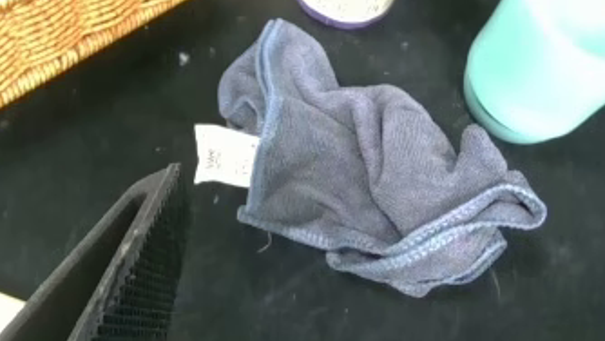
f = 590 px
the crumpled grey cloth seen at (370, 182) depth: 25.7 cm
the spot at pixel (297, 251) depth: 28.5 cm
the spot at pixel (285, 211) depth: 27.1 cm
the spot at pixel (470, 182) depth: 24.3 cm
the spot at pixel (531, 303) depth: 28.6 cm
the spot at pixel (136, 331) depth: 9.5 cm
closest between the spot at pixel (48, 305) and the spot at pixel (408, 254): the spot at pixel (48, 305)
